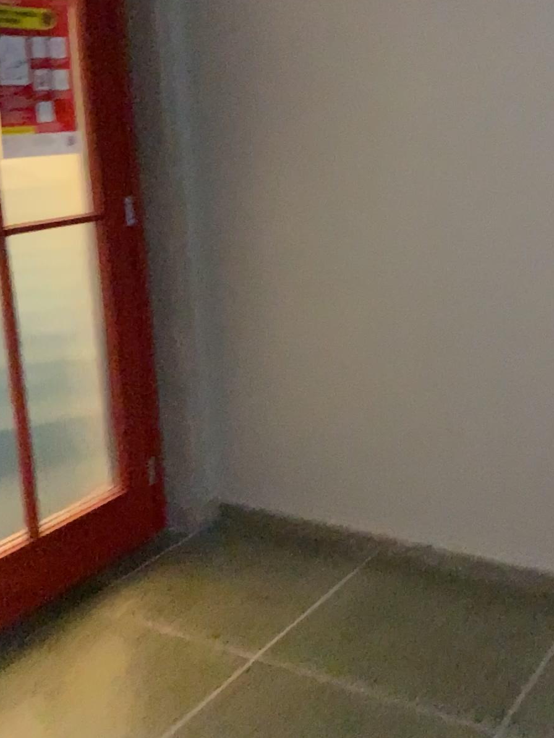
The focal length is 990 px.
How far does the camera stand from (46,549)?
2.94m

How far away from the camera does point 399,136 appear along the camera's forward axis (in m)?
2.80

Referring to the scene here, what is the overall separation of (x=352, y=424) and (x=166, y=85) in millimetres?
1214

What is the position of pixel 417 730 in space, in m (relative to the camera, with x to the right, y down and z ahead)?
(0.32, 0.83, 2.26)

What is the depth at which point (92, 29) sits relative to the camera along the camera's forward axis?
9.52ft

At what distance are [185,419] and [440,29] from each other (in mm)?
1523

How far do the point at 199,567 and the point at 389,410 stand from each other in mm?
781

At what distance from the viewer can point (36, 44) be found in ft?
8.85

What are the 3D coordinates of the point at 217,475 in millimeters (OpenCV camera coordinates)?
(-207, 375, 3510)

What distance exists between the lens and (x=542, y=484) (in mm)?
2827

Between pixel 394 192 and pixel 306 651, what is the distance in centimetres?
131

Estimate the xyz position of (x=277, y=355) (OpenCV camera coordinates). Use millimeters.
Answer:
(5, -47, 3235)

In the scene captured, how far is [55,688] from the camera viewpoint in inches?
98.8

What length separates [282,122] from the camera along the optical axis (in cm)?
301

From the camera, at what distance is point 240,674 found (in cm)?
253

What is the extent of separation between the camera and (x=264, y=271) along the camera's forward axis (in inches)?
126
